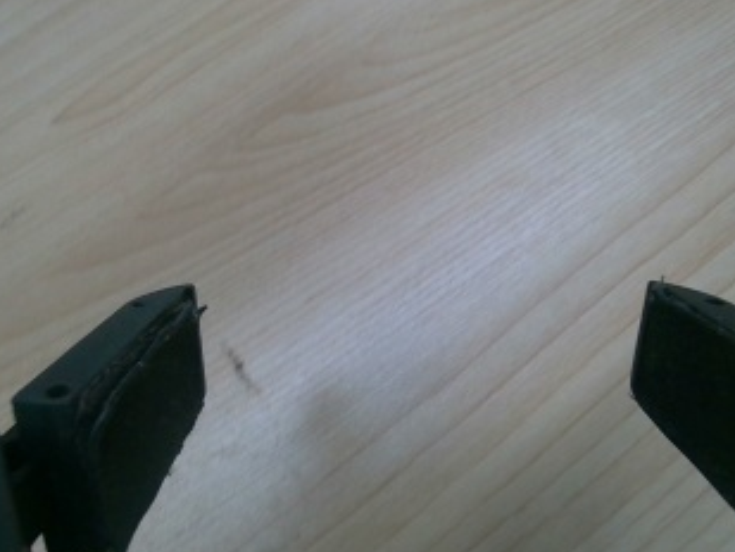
| which nearer the spot at (322, 32) or the spot at (686, 234) | The spot at (686, 234) |
| farther from camera (the spot at (505, 358) vs the spot at (457, 127)) | The spot at (457, 127) |
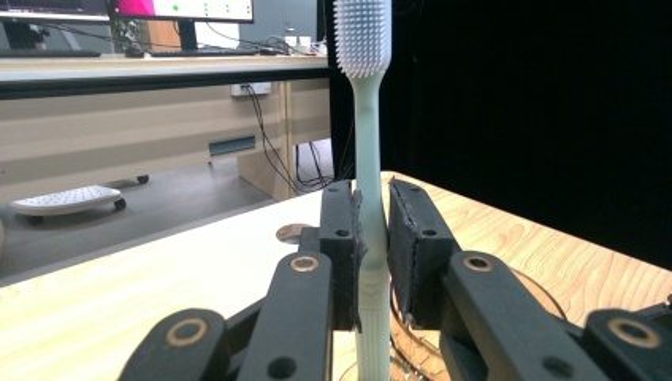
| which nearer the spot at (34, 178) or the spot at (525, 243) | The spot at (525, 243) |
| farther from camera (the spot at (30, 262) vs the spot at (294, 169)) | The spot at (294, 169) |
